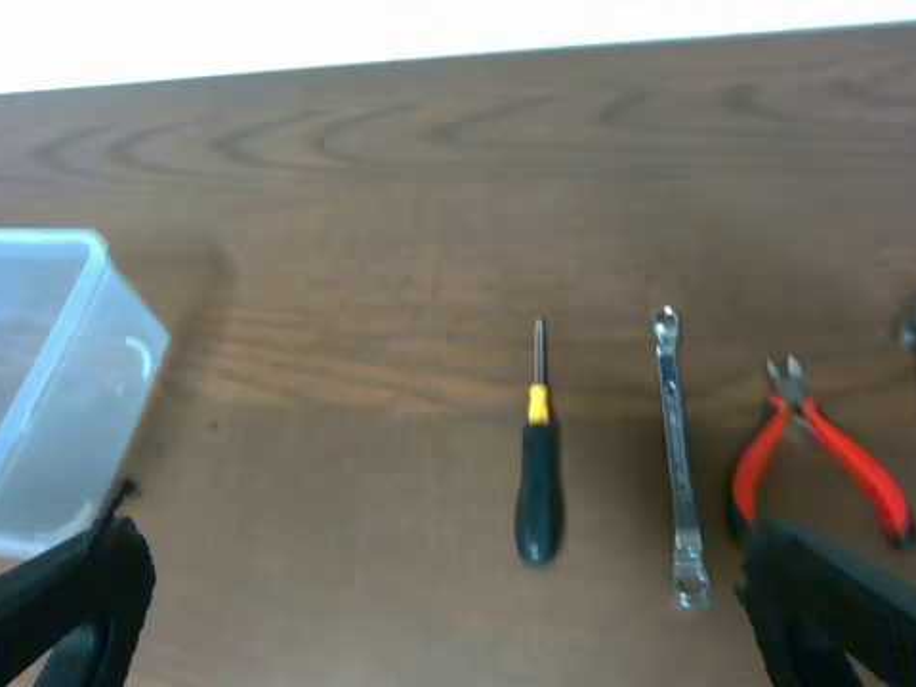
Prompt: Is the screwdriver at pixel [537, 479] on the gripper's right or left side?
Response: Right

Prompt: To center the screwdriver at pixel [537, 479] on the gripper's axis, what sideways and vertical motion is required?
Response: 4.9 centimeters right; 12.9 centimeters down

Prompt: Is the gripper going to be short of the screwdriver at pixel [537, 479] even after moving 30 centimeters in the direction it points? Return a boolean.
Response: False

